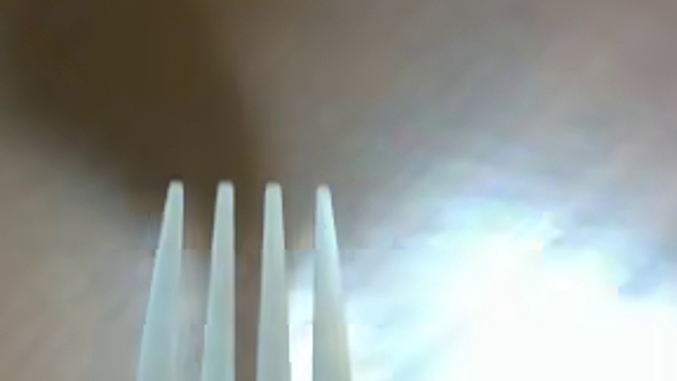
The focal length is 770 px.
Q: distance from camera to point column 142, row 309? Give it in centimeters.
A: 12.6 centimeters
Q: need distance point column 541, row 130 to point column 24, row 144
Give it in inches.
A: 3.1 inches
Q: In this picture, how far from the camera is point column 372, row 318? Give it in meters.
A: 0.130 meters
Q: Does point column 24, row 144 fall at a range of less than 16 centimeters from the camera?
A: yes
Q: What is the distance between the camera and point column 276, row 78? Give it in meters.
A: 0.113 meters
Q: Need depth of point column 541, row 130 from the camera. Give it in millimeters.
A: 119 millimeters
